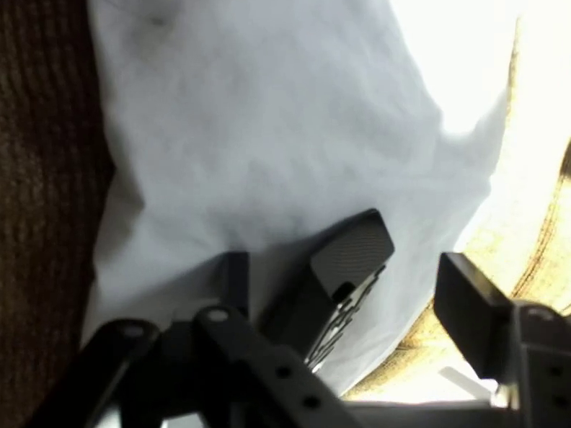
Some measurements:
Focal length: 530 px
Q: How far away does the cloth at column 276, row 122 sit from the point where this was shot, in meters? A rough figure will do. Answer in a sentence.
A: From where the picture was taken, the cloth at column 276, row 122 is about 0.16 meters away.
Q: I want to know how far the remote at column 318, row 295 is from the camera. (Unit: meters) A rough figure will do. Answer in a sentence.
A: The depth at the remote at column 318, row 295 is 0.16 meters.
Q: Along the viewing direction, how far away is the point at column 114, row 53, in meters? A rough figure will do. Answer in a sentence.
A: The point at column 114, row 53 appears at a camera distance of 0.13 meters.
Q: hey which is further back, the point at column 337, row 14 or the point at column 189, row 13
Answer in a sentence.
A: For the point at column 337, row 14 versus the point at column 189, row 13, the deeper object is the point at column 337, row 14.
Q: Judging by depth only, is the point at column 344, row 246 nearer to the viewer than the point at column 548, row 334?
A: No.
